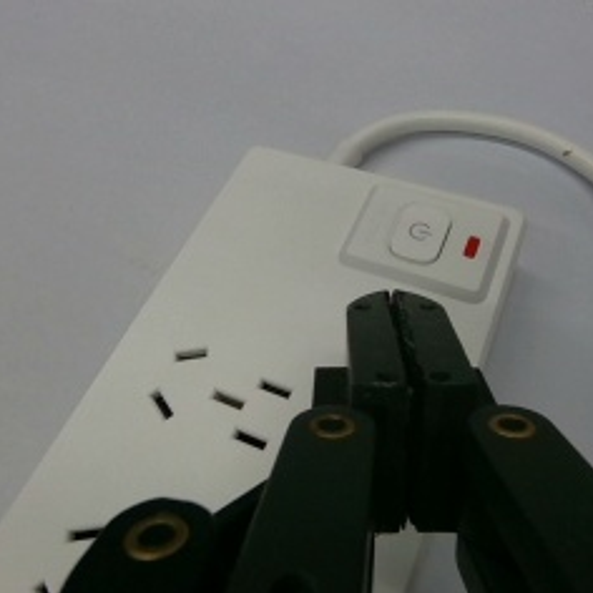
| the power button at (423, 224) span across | 1.2 cm |
